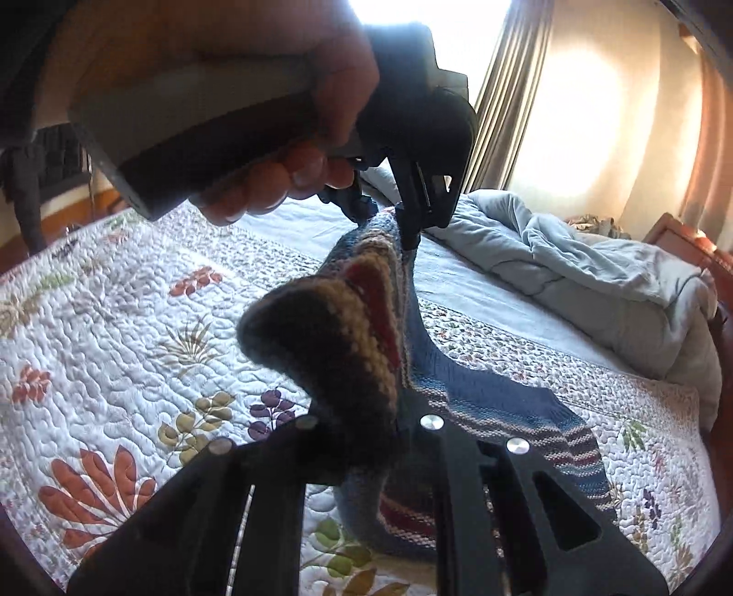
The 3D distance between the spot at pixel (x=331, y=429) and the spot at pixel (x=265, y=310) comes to 47 mm.
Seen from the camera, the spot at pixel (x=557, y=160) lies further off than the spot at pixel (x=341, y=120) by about 1243 mm.
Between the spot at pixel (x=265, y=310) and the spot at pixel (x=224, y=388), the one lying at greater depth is the spot at pixel (x=224, y=388).
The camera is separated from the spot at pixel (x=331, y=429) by 86 mm.
